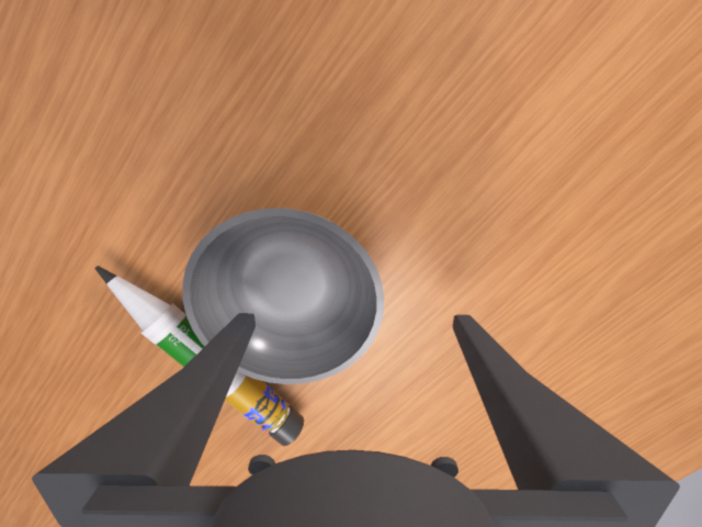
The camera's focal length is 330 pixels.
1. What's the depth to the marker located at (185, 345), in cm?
15.1
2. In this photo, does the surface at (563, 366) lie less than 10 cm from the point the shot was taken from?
no
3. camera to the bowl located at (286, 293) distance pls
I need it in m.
0.156
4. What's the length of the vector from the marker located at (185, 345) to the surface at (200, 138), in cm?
9.0
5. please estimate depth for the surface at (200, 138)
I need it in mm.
132
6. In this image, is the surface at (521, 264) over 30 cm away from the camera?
no
